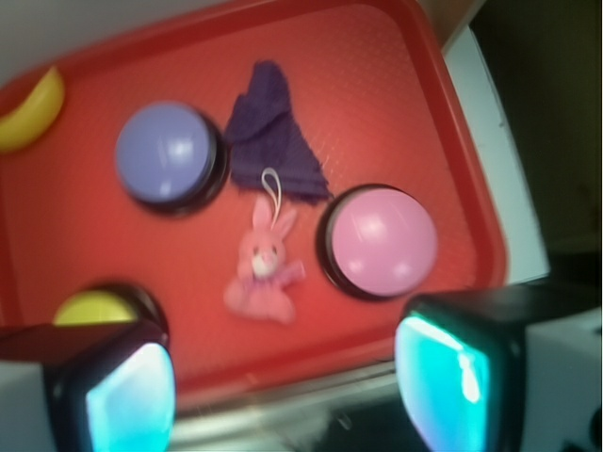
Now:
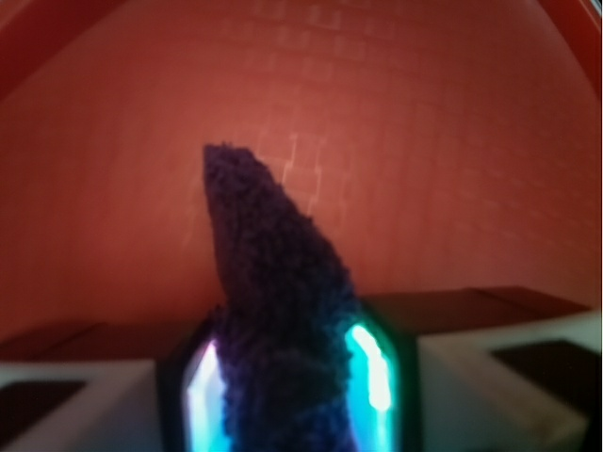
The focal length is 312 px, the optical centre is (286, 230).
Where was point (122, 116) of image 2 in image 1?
[227, 66]
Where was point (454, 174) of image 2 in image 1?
[332, 120]
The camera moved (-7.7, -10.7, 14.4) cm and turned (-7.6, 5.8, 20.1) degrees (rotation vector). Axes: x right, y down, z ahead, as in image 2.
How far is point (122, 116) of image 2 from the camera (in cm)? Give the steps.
Same point in image 1: (227, 66)
Lens distortion: small
With the camera's turn undone = (227, 66) rotated by (7.6, -5.8, -20.1) degrees = (120, 43)
Shift in y = 43 - 116 = -73 px
Pixels from centre = 43 - 230 = -187 px
Depth = (focal length * move down - pixels from centre * move ahead) / shift = (312 * (-10.7) - (-187) * 14.4) / (-73) = (-3338.4 - (-2692.8)) / (-73) = -645.6 / (-73) = 8.8 cm
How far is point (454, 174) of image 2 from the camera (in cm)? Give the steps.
Same point in image 1: (332, 120)
Lens distortion: small
With the camera's turn undone = (332, 120) rotated by (7.6, -5.8, -20.1) degrees = (252, 68)
Shift in x = 252 - 454 = -202 px
Pixels from centre = 252 - 286 = -34 px
Depth = (focal length * move right - pixels from centre * move ahead) / shift = (312 * (-7.7) - (-34) * 14.4) / (-202) = (-2402.4 - (-489.6)) / (-202) = -1912.8 / (-202) = 9.5 cm
